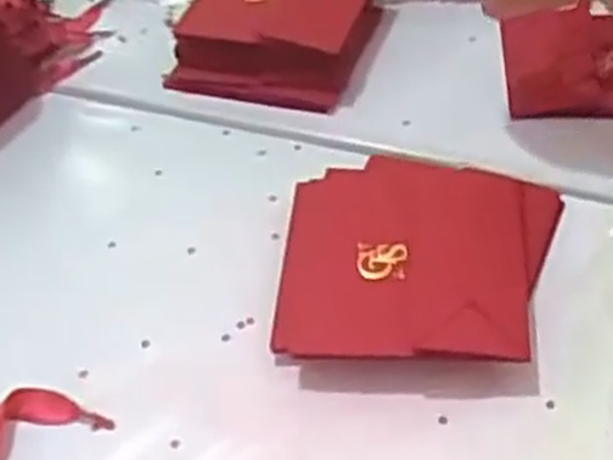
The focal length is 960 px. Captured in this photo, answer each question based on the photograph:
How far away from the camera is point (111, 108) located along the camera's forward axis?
0.774m

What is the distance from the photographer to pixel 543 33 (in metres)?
0.745

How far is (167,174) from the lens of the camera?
722mm

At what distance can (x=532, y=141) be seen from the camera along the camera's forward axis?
2.284 ft

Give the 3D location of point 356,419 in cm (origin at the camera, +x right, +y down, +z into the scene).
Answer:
(2.9, 10.8, 55.4)

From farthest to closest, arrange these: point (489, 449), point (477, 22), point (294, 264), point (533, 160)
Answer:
point (477, 22)
point (533, 160)
point (294, 264)
point (489, 449)

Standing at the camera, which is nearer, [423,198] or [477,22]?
[423,198]

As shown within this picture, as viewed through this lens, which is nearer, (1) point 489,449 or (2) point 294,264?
(1) point 489,449

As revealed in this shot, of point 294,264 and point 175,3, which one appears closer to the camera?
point 294,264

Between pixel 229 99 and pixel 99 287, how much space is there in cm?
19.2

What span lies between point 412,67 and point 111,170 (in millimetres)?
270

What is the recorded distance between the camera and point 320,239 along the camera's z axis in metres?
0.618

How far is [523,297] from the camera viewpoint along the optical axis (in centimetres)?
60.0

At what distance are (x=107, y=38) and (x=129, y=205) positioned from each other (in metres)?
0.195

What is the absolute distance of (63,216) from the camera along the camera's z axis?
697 millimetres

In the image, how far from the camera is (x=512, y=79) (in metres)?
0.783

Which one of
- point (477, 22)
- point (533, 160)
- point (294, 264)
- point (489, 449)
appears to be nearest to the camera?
point (489, 449)

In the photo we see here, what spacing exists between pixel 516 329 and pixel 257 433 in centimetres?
16.4

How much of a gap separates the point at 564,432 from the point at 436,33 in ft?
1.385

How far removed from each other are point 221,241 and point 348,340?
0.145 m

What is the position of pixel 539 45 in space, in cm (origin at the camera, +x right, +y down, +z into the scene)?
(18.7, -14.8, 76.0)

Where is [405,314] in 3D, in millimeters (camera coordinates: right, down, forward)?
(59, 50, 566)

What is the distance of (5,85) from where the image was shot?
763 mm
